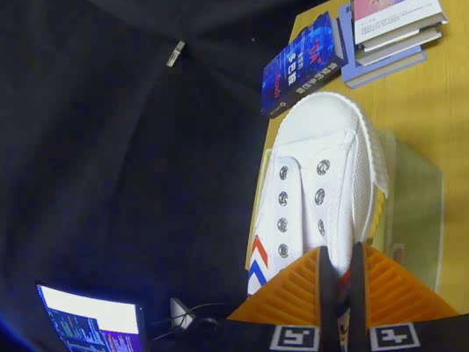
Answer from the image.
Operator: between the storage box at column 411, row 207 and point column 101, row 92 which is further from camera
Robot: point column 101, row 92
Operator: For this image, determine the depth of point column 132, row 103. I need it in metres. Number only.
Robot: 0.987
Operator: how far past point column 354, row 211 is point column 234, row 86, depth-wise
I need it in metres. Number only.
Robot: 1.010
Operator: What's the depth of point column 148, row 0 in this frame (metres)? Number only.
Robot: 0.878
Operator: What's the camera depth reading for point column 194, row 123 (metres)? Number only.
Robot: 1.079
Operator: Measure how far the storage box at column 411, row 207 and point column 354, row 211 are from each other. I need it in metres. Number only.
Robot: 0.179
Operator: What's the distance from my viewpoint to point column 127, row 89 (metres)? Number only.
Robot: 0.979
